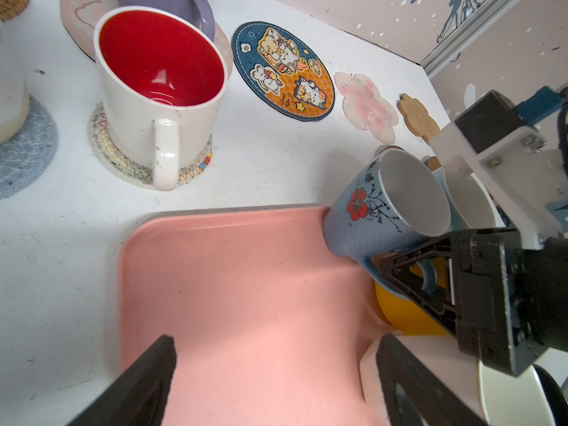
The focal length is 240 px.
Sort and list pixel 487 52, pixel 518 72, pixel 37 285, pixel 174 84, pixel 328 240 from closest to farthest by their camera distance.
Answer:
pixel 37 285, pixel 174 84, pixel 328 240, pixel 518 72, pixel 487 52

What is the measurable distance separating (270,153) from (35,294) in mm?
235

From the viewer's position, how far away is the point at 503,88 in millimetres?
592

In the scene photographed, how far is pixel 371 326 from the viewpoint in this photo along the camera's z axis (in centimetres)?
26.9

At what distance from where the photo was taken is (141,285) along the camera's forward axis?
0.579 ft

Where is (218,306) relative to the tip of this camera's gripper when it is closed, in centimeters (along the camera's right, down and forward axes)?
(-5.1, 2.4, 10.2)

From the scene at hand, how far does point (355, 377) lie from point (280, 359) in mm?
84

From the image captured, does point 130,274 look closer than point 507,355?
No

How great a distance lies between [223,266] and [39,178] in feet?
0.495

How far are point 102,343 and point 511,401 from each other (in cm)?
29.9

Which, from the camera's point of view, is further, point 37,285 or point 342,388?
point 342,388

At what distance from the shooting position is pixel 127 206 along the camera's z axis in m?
0.193

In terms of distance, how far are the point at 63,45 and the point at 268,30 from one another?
0.278 m

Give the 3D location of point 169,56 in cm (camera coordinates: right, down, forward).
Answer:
(-9.7, -12.4, 19.6)

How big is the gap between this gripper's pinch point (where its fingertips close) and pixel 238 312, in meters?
0.118

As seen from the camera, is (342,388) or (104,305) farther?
(342,388)

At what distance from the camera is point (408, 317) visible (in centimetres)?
25.3

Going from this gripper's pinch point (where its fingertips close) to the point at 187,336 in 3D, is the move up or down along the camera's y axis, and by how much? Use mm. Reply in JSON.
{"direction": "down", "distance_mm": 39}

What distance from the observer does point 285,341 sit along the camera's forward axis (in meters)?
0.216

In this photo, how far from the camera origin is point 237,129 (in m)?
0.280

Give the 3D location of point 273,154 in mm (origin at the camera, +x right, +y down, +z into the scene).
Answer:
(-13, -68, 294)

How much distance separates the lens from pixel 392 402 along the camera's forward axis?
3.39 inches

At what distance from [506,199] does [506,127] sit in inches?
1.59

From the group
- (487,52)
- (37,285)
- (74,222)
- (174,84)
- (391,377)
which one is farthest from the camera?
(487,52)

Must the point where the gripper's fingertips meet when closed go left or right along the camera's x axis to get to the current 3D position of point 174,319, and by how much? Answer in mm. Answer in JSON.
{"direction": "left", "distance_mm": 79}

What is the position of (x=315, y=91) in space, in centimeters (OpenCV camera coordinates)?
(5.0, -18.2, 38.1)

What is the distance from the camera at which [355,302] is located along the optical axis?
27.0cm
